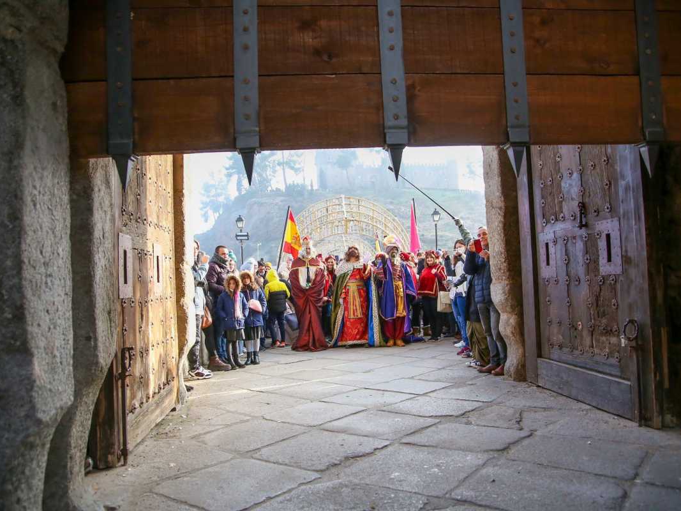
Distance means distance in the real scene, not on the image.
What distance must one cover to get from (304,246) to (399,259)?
1.78m

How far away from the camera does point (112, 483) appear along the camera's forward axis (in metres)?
3.03

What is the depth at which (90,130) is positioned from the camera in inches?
88.3

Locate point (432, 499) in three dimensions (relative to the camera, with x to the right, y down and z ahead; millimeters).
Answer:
(455, 1205, 2630)

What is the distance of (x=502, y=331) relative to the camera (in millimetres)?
5764

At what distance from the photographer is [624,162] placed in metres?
3.93

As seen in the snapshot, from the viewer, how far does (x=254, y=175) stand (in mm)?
66475

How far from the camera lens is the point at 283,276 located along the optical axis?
13.4m

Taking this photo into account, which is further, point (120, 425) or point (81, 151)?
point (120, 425)

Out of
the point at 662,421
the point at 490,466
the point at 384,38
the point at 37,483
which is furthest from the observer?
the point at 662,421

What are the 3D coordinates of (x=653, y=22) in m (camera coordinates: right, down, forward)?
(1.44, -1.07, 2.42)

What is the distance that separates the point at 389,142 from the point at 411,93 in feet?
0.85

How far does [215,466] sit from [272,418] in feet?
3.83

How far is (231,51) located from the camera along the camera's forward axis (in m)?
2.29

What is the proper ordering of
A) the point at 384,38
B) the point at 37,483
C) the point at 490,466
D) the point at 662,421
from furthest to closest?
1. the point at 662,421
2. the point at 490,466
3. the point at 384,38
4. the point at 37,483

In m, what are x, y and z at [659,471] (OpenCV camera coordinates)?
(1.75, 1.18, 2.89)

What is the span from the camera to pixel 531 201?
17.3ft

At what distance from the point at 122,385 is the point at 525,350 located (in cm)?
397

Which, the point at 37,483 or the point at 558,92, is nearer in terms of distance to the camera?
the point at 37,483

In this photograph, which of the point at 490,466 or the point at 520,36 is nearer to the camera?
the point at 520,36

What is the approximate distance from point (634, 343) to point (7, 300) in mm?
3826

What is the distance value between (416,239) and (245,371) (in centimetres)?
897

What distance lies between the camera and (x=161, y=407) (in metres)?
4.35
